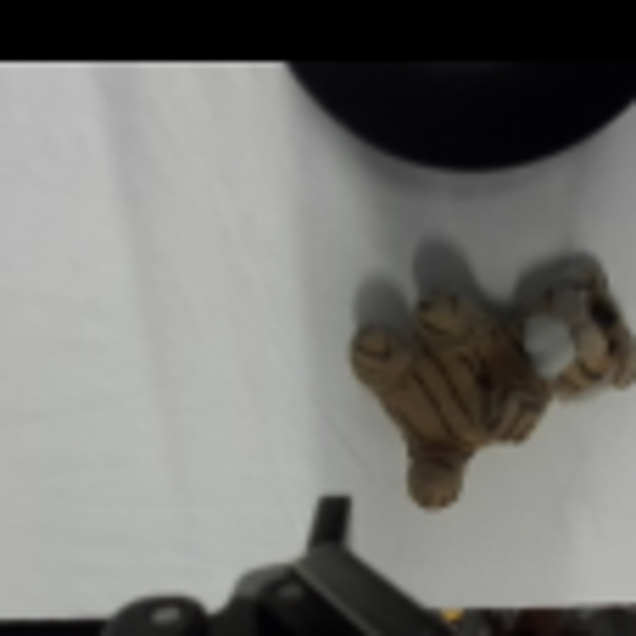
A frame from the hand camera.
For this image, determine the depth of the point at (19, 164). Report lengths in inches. Estimated at 14.8 inches.
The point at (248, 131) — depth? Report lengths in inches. 14.0 inches or so.
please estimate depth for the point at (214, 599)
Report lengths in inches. It's 16.9 inches away.
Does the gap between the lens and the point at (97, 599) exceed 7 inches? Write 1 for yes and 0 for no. 1
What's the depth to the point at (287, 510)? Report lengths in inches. Somewhere near 16.0 inches.
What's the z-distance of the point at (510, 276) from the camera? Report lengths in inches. Depth: 13.9 inches.
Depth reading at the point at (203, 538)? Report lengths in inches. It's 16.5 inches away.
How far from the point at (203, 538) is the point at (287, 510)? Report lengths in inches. They're about 2.3 inches apart.
